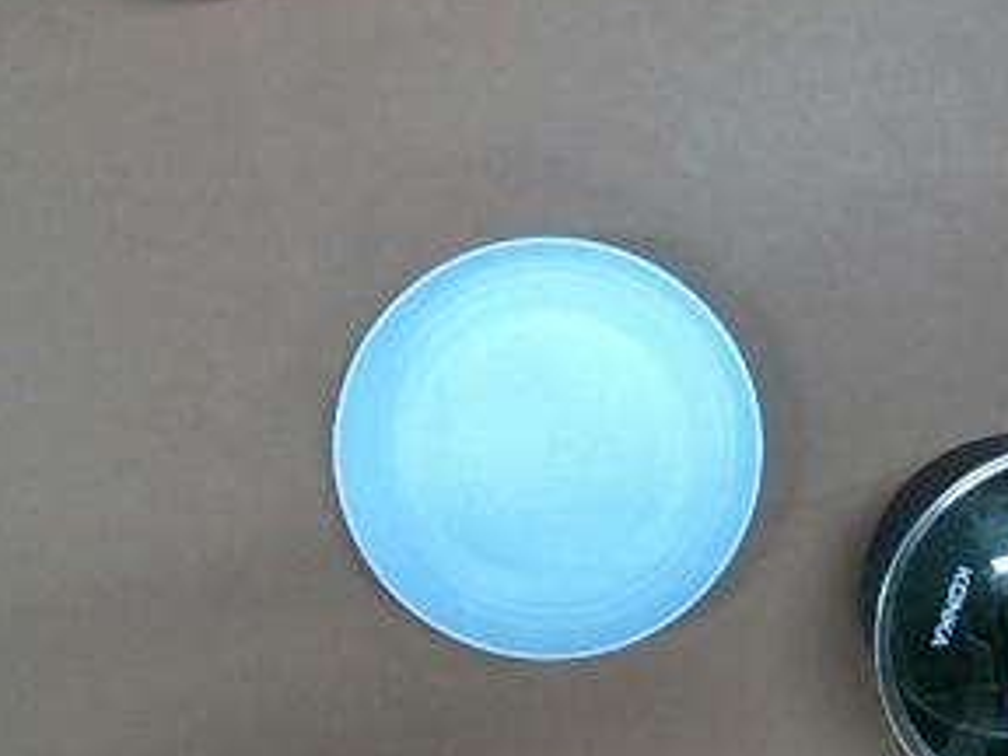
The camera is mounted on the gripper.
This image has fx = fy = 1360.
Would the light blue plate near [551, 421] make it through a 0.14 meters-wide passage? no
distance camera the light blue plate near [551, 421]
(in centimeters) Around 65.5 centimeters.
